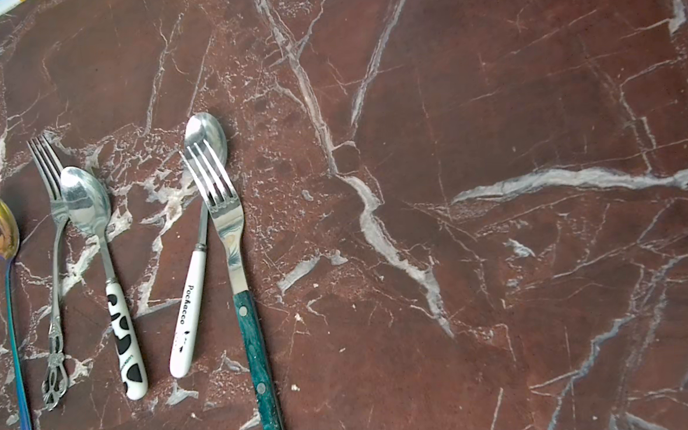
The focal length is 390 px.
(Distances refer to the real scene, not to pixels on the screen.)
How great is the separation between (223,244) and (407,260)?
5.18 inches

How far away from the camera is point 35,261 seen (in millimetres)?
325

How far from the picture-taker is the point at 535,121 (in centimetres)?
24.0

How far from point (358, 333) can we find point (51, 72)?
38.0cm

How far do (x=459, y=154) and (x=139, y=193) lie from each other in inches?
9.63

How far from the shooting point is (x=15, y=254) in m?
0.332

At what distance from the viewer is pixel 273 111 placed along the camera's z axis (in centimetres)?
29.4

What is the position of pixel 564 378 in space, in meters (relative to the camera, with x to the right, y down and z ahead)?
(0.113, 0.079, 0.203)

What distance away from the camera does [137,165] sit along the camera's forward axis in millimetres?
319

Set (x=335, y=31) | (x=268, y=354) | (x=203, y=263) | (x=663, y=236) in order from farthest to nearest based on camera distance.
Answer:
(x=335, y=31) > (x=203, y=263) > (x=268, y=354) > (x=663, y=236)

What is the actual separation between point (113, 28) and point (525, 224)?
38.5cm

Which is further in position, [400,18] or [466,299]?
[400,18]

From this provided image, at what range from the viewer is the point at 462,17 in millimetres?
271

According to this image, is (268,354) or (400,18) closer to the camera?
(268,354)

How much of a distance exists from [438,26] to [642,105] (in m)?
0.128

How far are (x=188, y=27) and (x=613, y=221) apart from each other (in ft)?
1.114

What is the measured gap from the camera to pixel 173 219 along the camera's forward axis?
11.62 inches

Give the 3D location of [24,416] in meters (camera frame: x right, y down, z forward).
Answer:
(-0.248, 0.146, 0.286)

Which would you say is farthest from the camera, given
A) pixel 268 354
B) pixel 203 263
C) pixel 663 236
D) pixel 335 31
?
pixel 335 31

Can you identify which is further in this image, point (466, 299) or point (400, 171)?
point (400, 171)

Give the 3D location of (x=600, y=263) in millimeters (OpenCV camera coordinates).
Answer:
(135, 24, 212)

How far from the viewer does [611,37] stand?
0.790ft

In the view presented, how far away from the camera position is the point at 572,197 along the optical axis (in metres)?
0.224
